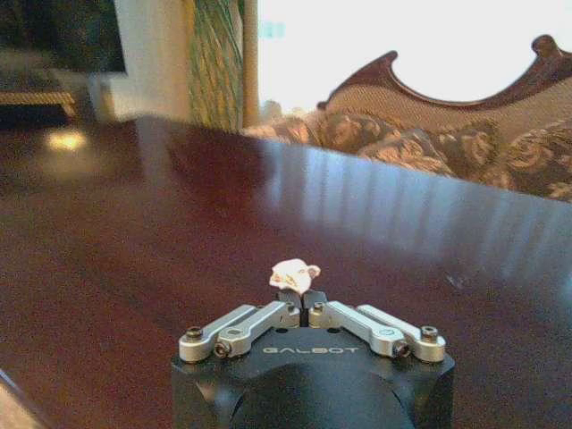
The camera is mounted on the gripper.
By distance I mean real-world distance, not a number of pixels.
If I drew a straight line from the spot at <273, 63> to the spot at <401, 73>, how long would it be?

118.1 centimetres

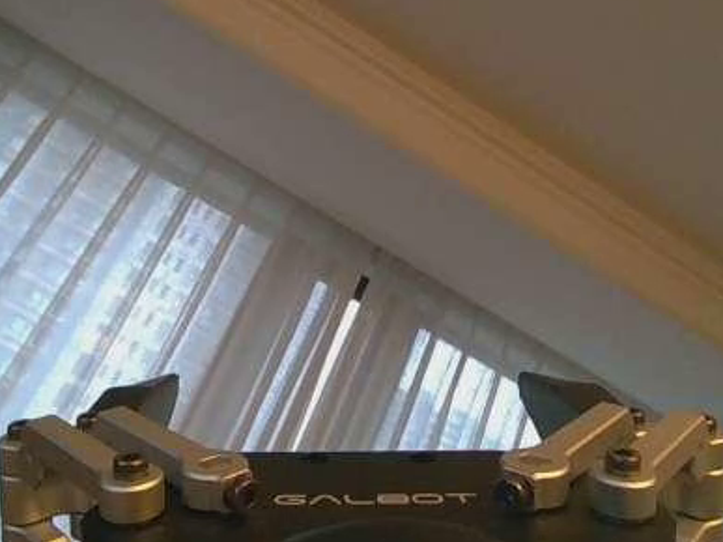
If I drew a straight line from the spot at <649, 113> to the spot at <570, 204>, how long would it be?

40.9 centimetres

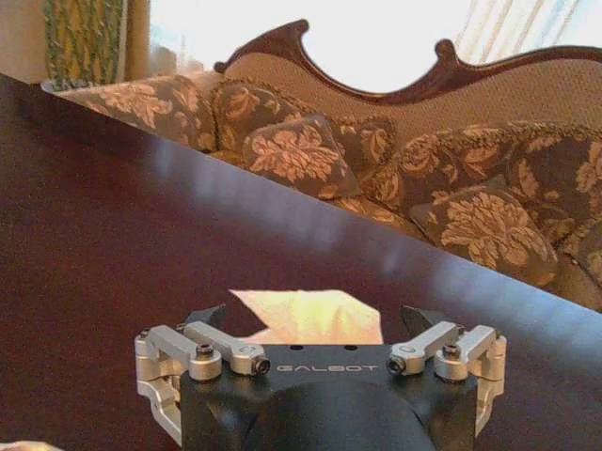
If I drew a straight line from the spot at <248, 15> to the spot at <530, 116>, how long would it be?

156.8 centimetres

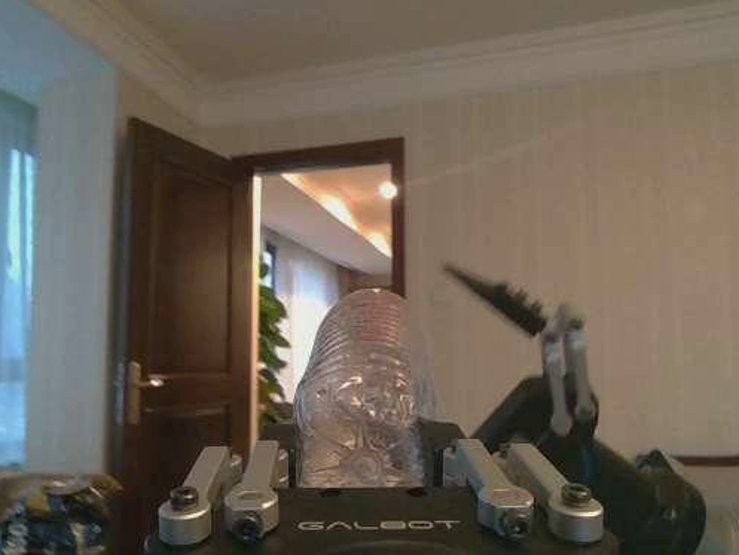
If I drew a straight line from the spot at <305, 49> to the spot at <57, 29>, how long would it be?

101.0 centimetres

